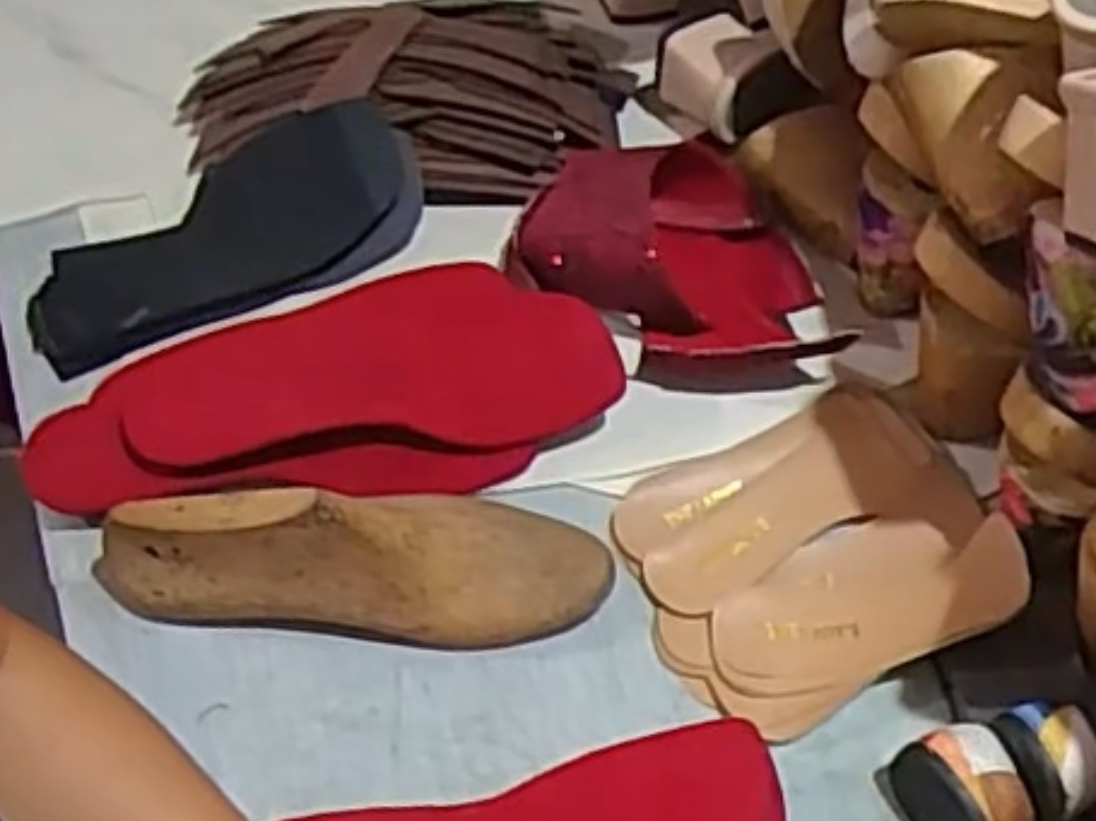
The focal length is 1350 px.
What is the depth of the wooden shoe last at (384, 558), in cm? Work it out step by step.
Edge pixels: (96, 558), (613, 581)
True span ≈ 24.2 cm
Span in the image = √((613 - 96)² + (581 - 558)²) = 518 px
Distance = focal length · true span / span in the image = 1350 · 24.2 / 518 = 63.1 cm
